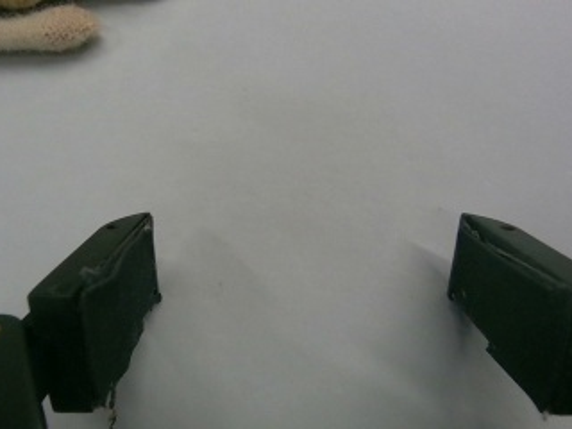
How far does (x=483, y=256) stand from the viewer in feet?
0.26

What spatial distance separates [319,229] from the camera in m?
0.11

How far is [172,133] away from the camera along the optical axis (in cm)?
12.8

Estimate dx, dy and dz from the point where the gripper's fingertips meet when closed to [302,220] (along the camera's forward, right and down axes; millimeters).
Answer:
(2, 0, -5)

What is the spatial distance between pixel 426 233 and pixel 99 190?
3.89 inches

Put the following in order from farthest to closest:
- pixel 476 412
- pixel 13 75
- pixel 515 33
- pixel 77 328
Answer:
1. pixel 515 33
2. pixel 13 75
3. pixel 476 412
4. pixel 77 328

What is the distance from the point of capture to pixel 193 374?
0.09 m

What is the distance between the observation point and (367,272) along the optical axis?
10.8 centimetres

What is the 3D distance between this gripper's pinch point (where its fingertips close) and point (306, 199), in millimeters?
12

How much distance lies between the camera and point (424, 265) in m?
0.11

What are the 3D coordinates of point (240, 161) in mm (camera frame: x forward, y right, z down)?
(123, -15, -17)

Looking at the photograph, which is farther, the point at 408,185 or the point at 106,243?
the point at 408,185

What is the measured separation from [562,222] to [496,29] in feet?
0.29

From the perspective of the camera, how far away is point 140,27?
0.15 meters

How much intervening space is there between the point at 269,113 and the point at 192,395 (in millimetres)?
90

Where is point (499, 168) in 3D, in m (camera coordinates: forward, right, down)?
(0.126, 0.068, -0.015)

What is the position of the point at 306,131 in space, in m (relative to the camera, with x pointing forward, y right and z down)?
(0.130, 0.007, -0.028)

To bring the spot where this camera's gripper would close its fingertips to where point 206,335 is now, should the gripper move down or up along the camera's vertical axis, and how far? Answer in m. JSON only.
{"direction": "down", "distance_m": 0.024}

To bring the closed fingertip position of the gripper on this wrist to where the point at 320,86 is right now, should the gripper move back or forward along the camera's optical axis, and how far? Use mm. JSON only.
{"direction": "forward", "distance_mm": 27}

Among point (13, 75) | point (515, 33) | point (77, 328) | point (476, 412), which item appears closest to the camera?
point (77, 328)

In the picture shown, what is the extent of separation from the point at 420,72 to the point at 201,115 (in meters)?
0.08

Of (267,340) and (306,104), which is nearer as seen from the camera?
(267,340)

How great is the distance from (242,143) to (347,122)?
0.04 m

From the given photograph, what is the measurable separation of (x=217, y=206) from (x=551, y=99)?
4.90 inches

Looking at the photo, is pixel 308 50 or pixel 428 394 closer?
pixel 428 394

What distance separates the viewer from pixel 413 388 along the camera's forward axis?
0.311ft

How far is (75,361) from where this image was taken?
6.0 cm
